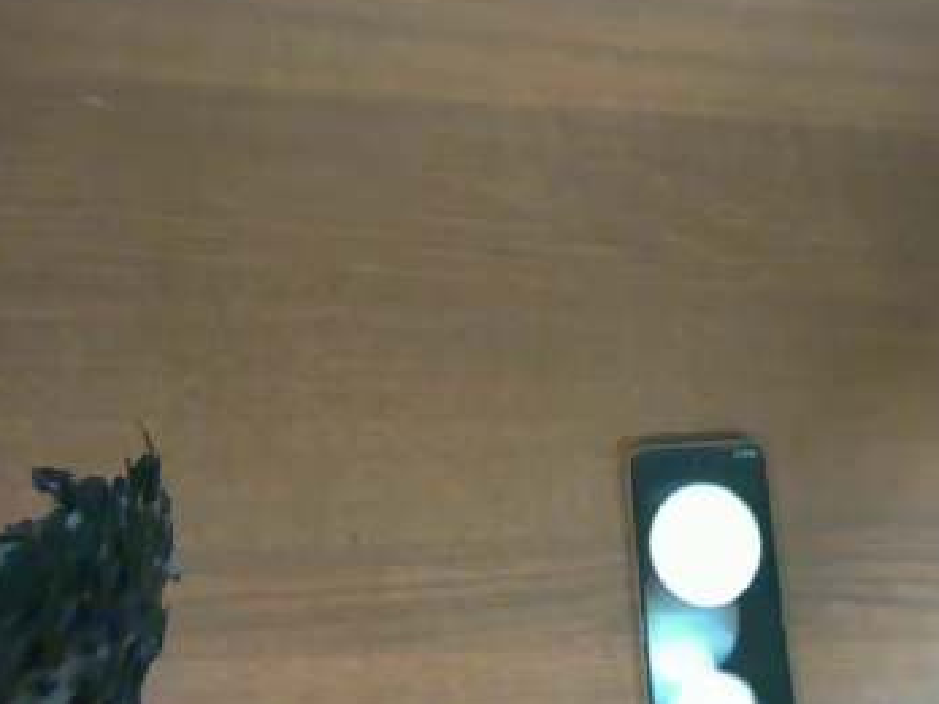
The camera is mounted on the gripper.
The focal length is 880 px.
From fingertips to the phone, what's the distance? around 36.3 centimeters
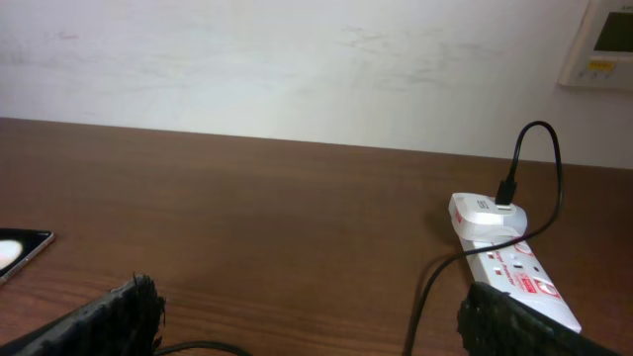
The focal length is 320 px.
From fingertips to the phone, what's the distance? around 40.8 centimeters
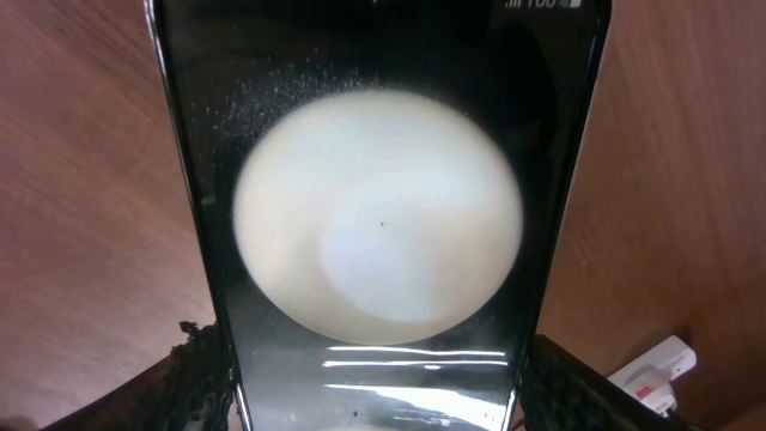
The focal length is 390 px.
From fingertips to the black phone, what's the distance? around 7.0 centimeters
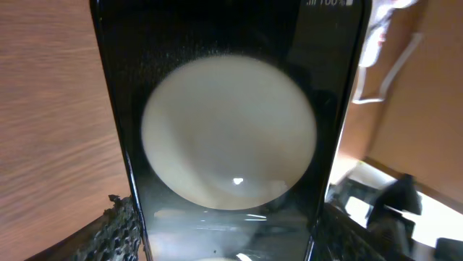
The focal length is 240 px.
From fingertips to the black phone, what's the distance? around 6.6 centimeters
